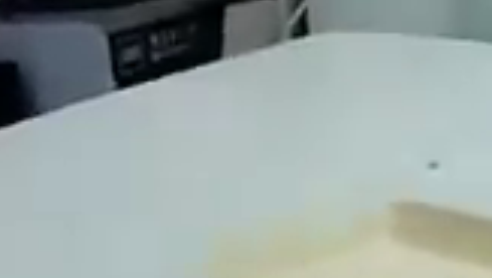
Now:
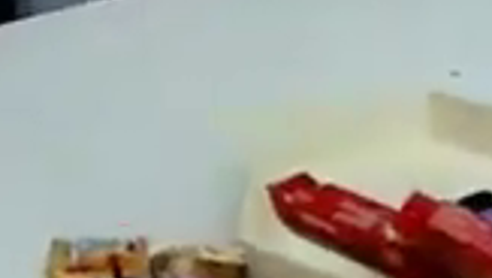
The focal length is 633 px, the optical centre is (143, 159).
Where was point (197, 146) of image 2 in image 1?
[166, 264]
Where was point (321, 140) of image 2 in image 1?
[281, 258]
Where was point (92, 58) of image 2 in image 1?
[75, 168]
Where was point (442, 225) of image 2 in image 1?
out of view
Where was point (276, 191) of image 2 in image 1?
out of view
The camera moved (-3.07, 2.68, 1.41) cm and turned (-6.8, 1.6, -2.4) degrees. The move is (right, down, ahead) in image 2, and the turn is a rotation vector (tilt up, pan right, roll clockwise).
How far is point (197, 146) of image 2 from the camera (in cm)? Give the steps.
Same point in image 1: (166, 264)
Lens distortion: small
Without the rotation = (166, 264) rotated by (6.8, -1.6, 2.4) degrees = (145, 188)
Disparity in x = 145 - 197 = -52 px
Pixels from centre = 145 - 143 = 2 px
Depth = (focal length · move right - pixels from centre · move ahead) / disparity = (633 · (-3.07) - 2 · 1.41) / (-52) = (-1943.31 - 2.82) / (-52) = -1946.13 / (-52) = 37.4 cm
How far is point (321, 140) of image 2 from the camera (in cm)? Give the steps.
Same point in image 1: (281, 258)
Lens distortion: too large to triangulate
Estimated depth ≈ 32.9 cm
